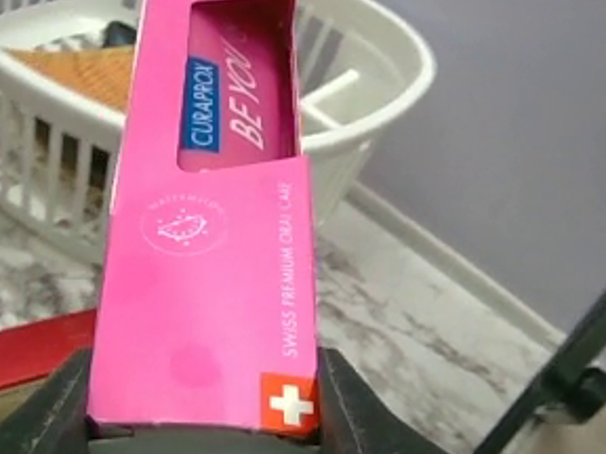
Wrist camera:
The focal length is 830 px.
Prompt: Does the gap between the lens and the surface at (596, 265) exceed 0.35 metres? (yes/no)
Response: Yes.

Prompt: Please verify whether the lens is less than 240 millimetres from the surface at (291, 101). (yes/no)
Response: Yes.

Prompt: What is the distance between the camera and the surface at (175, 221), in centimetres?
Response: Close to 14.9 centimetres.

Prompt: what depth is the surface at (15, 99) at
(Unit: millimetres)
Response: 525 millimetres, roughly.

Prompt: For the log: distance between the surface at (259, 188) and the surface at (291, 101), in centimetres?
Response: 4.0 centimetres

